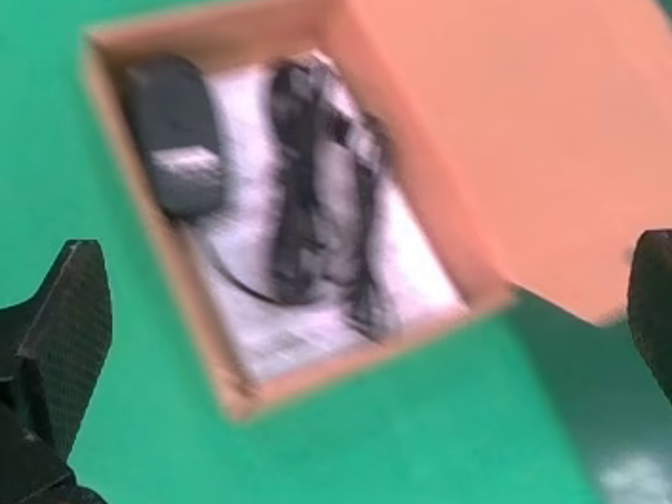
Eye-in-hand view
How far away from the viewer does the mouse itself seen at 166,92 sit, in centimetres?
50.3 cm or so.
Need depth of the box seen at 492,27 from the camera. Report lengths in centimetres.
About 56.3 cm.
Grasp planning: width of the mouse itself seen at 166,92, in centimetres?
I'd say 4.9 cm.
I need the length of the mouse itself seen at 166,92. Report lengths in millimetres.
That's around 102 mm.
